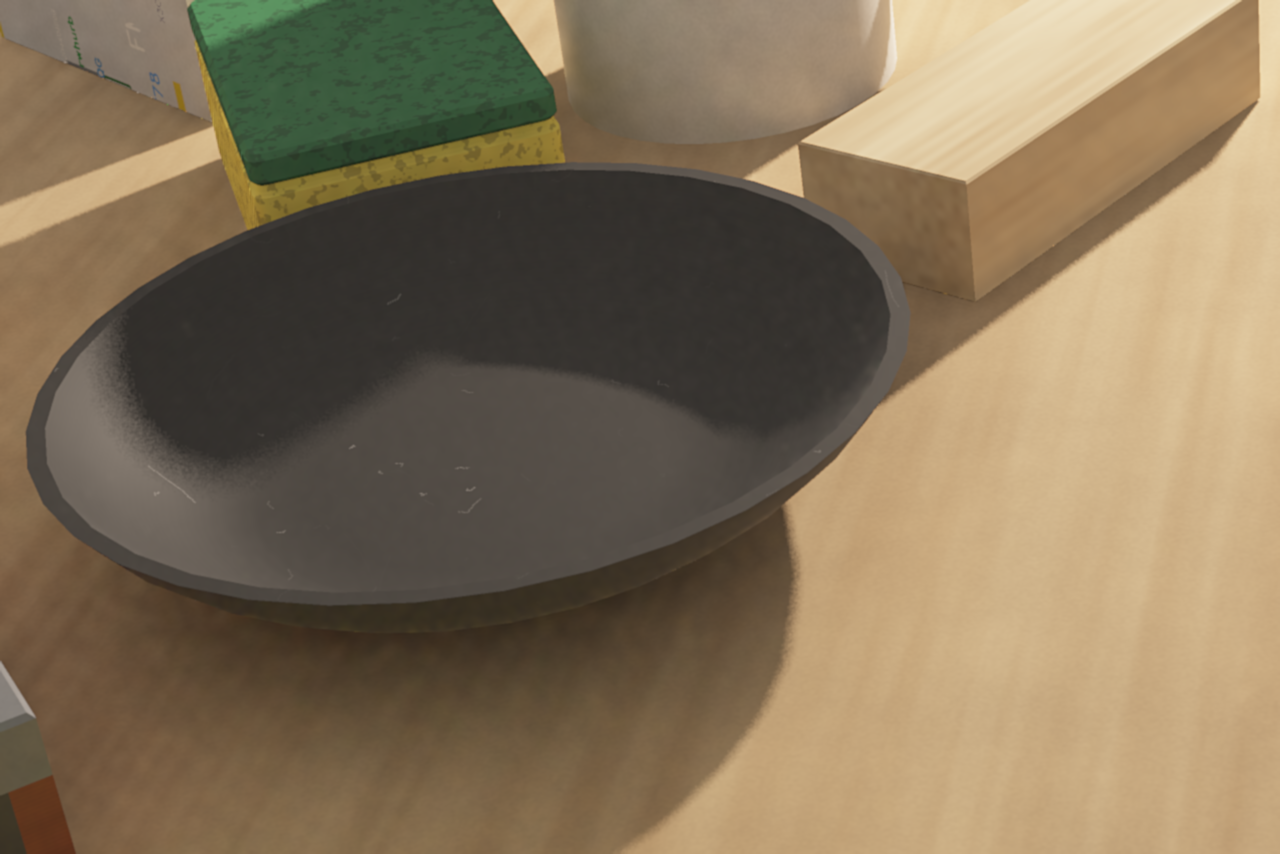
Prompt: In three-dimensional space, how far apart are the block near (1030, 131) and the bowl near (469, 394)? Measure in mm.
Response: around 106mm

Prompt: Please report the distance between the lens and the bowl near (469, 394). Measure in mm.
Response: around 451mm

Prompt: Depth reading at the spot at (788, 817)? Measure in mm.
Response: around 351mm

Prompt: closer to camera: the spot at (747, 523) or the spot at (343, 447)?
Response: the spot at (747, 523)

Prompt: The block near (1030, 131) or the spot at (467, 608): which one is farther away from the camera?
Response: the block near (1030, 131)

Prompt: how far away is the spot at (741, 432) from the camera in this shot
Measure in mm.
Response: around 427mm

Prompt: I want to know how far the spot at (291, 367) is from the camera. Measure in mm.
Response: around 458mm

